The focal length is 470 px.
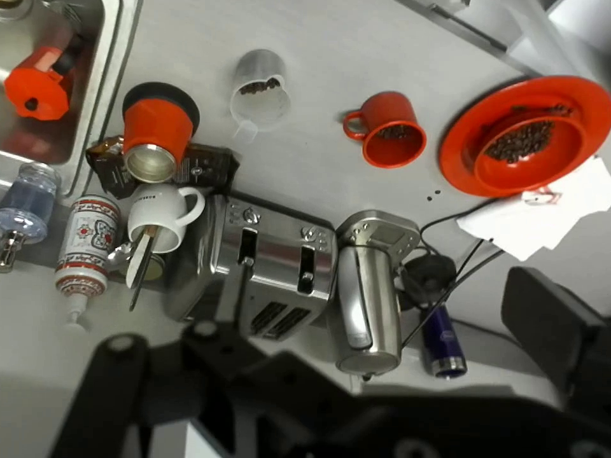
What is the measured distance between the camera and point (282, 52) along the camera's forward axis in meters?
0.656

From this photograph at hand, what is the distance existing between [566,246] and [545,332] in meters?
1.019

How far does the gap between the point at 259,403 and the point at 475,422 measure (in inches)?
1.64

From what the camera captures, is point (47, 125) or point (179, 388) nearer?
point (179, 388)

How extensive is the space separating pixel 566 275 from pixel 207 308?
847mm

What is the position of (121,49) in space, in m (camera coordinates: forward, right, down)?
(0.629, -0.251, -0.246)

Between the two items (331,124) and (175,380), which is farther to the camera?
(331,124)

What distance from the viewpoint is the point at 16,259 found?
82.0cm

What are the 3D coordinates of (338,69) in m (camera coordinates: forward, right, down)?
(0.681, 0.047, -0.233)

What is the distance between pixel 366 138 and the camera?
694mm

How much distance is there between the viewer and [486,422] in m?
0.091

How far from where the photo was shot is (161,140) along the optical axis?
63.9cm

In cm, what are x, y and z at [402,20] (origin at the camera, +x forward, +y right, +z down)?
(62.5, 12.8, -27.7)

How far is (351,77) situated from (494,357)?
975 millimetres

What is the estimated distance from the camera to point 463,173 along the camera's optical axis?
2.686 ft

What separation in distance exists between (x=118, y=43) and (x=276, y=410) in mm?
657

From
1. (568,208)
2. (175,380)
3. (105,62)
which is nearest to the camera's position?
(175,380)

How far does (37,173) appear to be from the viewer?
0.783m

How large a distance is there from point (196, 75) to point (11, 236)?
393 mm

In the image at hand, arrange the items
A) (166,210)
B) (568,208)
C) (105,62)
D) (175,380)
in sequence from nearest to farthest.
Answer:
(175,380) → (105,62) → (166,210) → (568,208)

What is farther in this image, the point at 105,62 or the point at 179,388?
the point at 105,62

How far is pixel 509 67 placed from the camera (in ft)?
2.253

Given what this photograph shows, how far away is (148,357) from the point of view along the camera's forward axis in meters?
0.104
